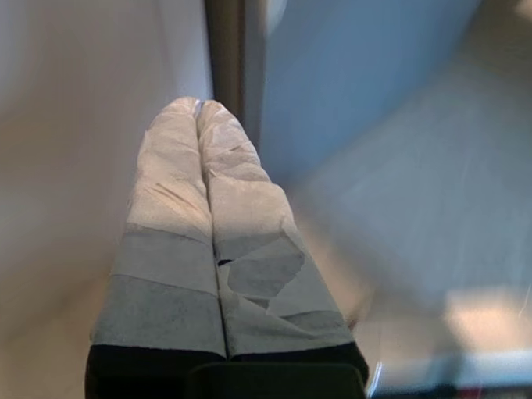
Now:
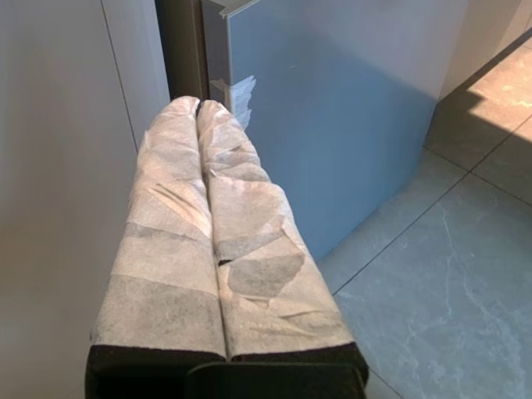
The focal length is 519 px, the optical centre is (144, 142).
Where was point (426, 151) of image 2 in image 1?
[467, 37]
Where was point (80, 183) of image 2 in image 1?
[103, 71]
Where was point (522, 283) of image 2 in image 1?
out of view
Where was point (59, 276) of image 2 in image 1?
[82, 161]
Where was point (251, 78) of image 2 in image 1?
out of view
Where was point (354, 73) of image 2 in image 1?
out of view
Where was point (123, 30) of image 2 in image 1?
out of view
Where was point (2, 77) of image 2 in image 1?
out of view
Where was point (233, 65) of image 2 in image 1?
out of view
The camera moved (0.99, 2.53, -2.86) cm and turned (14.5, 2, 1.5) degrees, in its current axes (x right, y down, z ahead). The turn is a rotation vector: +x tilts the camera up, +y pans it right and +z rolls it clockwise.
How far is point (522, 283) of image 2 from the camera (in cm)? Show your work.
Match in image 1: out of view, so can't triangulate
Depth ≈ 109.1 cm
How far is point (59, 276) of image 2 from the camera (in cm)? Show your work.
Match in image 1: (82, 161)
Lens distortion: small
With the camera's turn undone = (82, 161) rotated by (-14.5, -2, -1.5) degrees = (63, 299)
Parallax in y = 299 − 276 = 23 px
Pixels from centre = 299 − 142 = 157 px
Depth = (focal length × move down − pixels from centre × move ahead) / parallax = (519 × 2.53 − 157 × (-2.86)) / 23 = (1313.07 − (-449.02)) / 23 = 1762.09 / 23 = 76.6 cm
